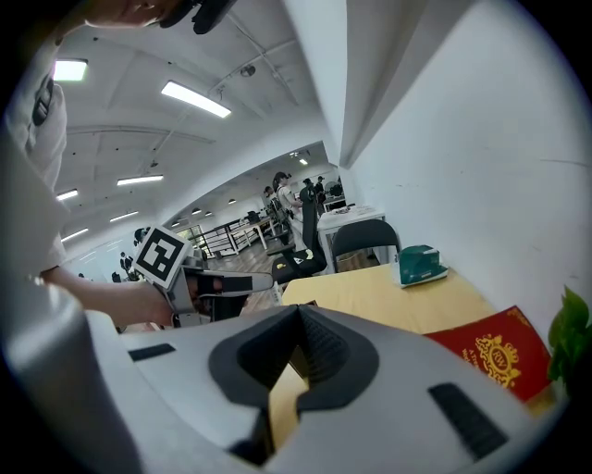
Of the point at (301, 172) and the point at (354, 268), the shallower in depth is the point at (354, 268).
A string stretched from the point at (211, 212) to the point at (359, 254) would measure 18.2 ft.
The z-distance from the camera to the point at (186, 170) is 12.2 ft.
In camera coordinates, the point at (237, 235) has a depth of 15.7 ft.
The distance from the point at (354, 268) to the point at (325, 127) is 9.6 ft.
